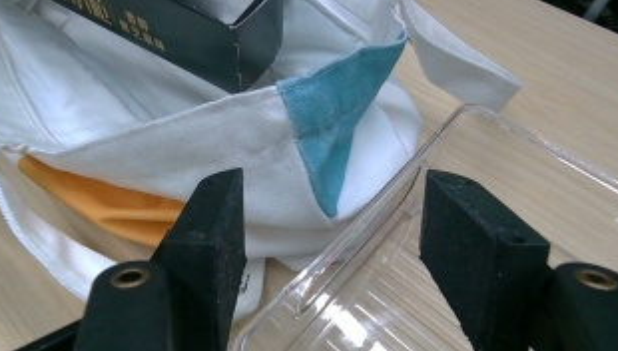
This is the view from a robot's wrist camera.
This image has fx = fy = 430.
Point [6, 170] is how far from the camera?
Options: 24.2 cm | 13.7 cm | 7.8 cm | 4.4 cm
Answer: 24.2 cm
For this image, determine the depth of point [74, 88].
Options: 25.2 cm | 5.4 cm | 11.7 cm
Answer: 25.2 cm
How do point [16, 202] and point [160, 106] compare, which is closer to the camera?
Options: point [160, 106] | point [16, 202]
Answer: point [16, 202]
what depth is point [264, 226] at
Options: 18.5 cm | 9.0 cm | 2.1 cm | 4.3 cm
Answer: 18.5 cm
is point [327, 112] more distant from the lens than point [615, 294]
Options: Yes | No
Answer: Yes
